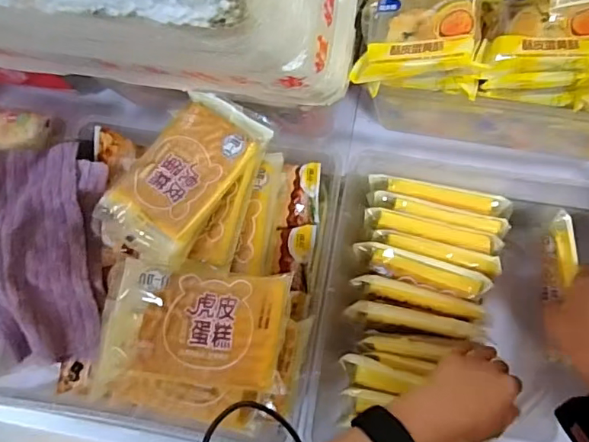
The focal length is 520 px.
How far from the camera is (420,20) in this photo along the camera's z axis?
381mm

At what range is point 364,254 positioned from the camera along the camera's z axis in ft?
1.881

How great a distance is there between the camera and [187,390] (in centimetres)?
47.4

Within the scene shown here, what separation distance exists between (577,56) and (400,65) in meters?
0.129

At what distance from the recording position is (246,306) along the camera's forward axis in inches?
18.18

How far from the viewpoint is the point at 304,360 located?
0.495 metres

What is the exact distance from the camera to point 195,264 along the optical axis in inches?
19.71

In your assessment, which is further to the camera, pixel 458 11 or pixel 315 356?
pixel 315 356

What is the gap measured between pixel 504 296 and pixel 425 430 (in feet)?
1.021

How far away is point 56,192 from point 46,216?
0.026 meters

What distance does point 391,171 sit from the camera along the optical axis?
22.54 inches

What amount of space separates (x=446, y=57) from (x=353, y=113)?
24.6cm

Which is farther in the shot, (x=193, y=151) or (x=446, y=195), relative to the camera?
(x=446, y=195)

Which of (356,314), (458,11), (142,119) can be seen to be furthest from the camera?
(142,119)

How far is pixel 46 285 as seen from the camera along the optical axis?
1.751 ft

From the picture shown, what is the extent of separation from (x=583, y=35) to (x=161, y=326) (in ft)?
1.349

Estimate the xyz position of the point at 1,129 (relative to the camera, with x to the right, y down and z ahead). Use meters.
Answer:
(-0.318, -0.101, 0.585)

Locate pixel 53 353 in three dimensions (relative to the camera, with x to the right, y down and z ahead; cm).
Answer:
(-22.8, 12.5, 53.1)

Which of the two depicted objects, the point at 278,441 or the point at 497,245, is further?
the point at 497,245

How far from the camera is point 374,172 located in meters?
0.560

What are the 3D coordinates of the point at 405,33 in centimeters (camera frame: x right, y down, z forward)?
(8.6, -14.5, 38.4)

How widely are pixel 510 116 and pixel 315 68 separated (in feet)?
0.849

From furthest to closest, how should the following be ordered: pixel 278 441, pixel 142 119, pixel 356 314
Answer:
pixel 142 119
pixel 356 314
pixel 278 441
